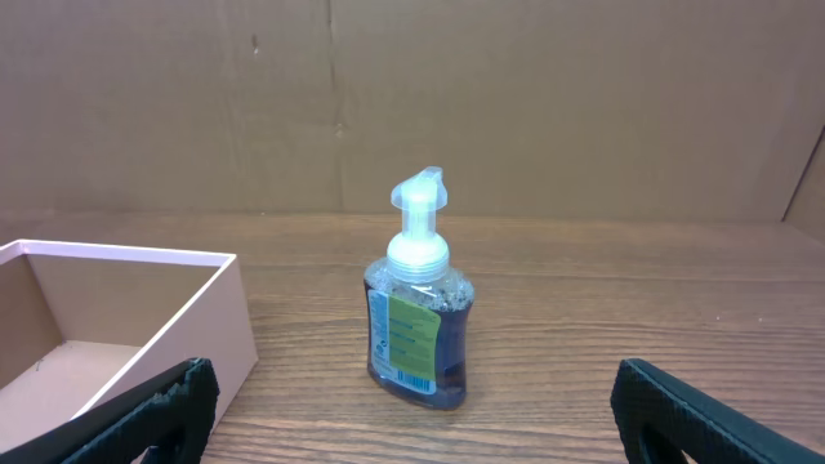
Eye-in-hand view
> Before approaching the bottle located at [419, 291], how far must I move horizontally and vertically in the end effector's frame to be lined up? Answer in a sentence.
It's 0.6 centimeters right and 8.0 centimeters down in the gripper's frame.
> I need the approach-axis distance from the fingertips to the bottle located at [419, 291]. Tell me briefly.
Roughly 16.3 centimeters ahead of the tips.
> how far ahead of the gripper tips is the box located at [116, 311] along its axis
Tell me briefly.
21.5 centimeters in the pointing direction.
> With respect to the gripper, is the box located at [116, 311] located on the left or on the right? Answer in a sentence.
I'm going with left.
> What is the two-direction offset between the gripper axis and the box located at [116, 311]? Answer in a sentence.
The in-plane displacement from the gripper axis to the box located at [116, 311] amounts to 24.7 centimeters left and 13.6 centimeters down.
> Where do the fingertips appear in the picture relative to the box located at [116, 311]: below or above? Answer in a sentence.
The fingertips appear below the box located at [116, 311] in the picture.
